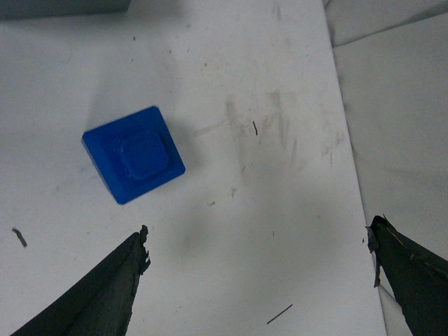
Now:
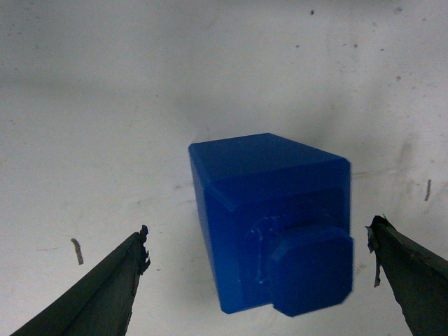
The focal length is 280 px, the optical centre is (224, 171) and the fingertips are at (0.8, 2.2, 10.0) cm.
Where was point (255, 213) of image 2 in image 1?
[112, 141]
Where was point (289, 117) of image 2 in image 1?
[143, 104]
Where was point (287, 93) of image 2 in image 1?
[136, 89]
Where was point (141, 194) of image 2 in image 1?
[56, 181]
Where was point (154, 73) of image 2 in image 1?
[40, 97]
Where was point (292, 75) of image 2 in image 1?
[136, 78]
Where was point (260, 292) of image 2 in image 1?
[131, 182]
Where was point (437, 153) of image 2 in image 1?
[250, 104]
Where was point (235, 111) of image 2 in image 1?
[106, 108]
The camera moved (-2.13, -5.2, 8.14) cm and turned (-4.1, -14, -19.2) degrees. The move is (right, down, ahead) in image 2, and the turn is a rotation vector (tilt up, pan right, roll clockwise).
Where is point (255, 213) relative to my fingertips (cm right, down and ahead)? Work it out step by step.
Match in image 1: (112, 141)
Lens distortion: small
Without the rotation = (112, 141) rotated by (4.1, 14, 19.2) degrees = (202, 100)
Shift in y = 100 - 213 = -113 px
Pixels from centre = 100 - 171 = -71 px
Depth = (focal length · move down - pixels from centre · move ahead) / shift = (280 · (-5.2) - (-71) · 8.14) / (-113) = (-1456 - (-577.94)) / (-113) = -878.06 / (-113) = 7.8 cm
Right of the camera = (x - centre x) · depth / focal length = (255 - 224) · 7.8 / 280 = 0.9 cm
Down from the camera = (y - centre y) · depth / focal length = (213 - 171) · 7.8 / 280 = 1.2 cm
Offset = (right, down, depth) - fingertips = (0.9, 1.2, 7.8) - (0.8, 2.2, 10.0) = (0.1, -1.0, -2.2) cm
Between the fingers? no
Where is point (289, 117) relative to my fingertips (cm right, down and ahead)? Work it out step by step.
Match in image 1: (143, 104)
Lens distortion: small
Without the rotation = (143, 104) rotated by (4.1, 14, 19.2) degrees = (241, 73)
Shift in x = 241 - 289 = -48 px
Pixels from centre = 241 - 224 = 17 px
Depth = (focal length · move right - pixels from centre · move ahead) / shift = (280 · (-2.13) - 17 · 8.14) / (-48) = (-596.4 - 138.38) / (-48) = -734.78 / (-48) = 15.3 cm
Right of the camera = (x - centre x) · depth / focal length = (289 - 224) · 15.3 / 280 = 3.6 cm
Down from the camera = (y - centre y) · depth / focal length = (117 - 171) · 15.3 / 280 = -3.0 cm
Offset = (right, down, depth) - fingertips = (3.6, -3.0, 15.3) - (0.8, 2.2, 10.0) = (2.8, -5.2, 5.3) cm
Between the fingers? no
